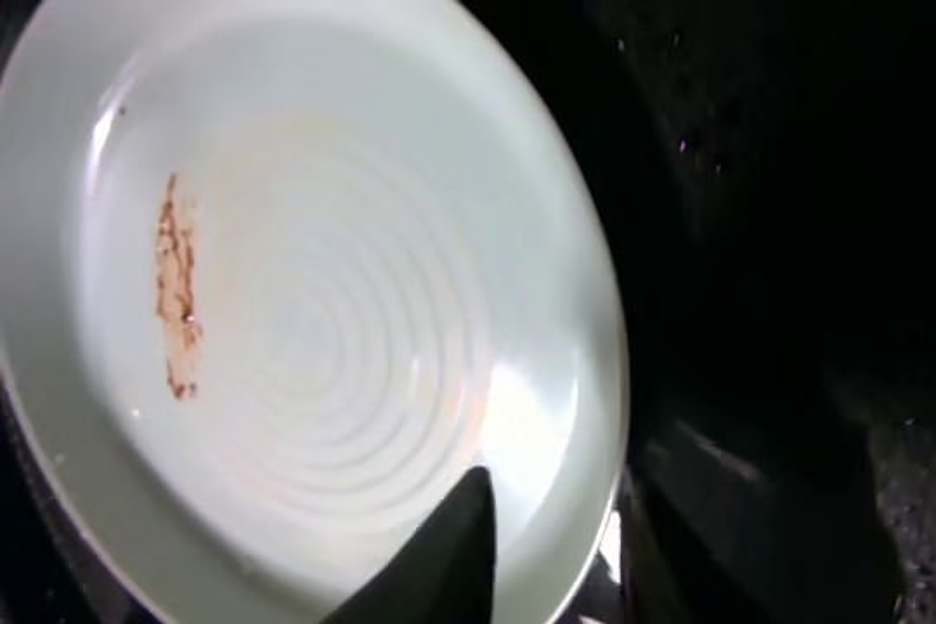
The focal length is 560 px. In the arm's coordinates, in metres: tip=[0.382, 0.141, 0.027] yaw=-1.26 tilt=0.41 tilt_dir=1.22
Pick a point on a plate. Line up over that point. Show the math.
Plate: pixel (314, 321)
Going straight down, the gripper lands at: (593, 447)
Offset right in the image ≈ -0.077 m
Offset up in the image ≈ 0.022 m
Image right, in the arm's axes = (cos(yaw), sin(yaw)) = (cos(-1.26), sin(-1.26)) = (0.306, -0.952)
Image up, in the arm's axes = (-sin(yaw), cos(yaw)) = (0.952, 0.306)
Move = offset right × image right + offset up × image up = -0.077 × (0.306, -0.952) + 0.022 × (0.952, 0.306) = (-0.003, 0.080) m
New position = tip + move = (0.382, 0.141) + (-0.003, 0.080) = (0.379, 0.221) m
Distance to move = √((-0.003)² + 0.080²) = 0.080 m
Lined up before moving (within 0.02 m)? 0.080 ≥ 0.02, so no
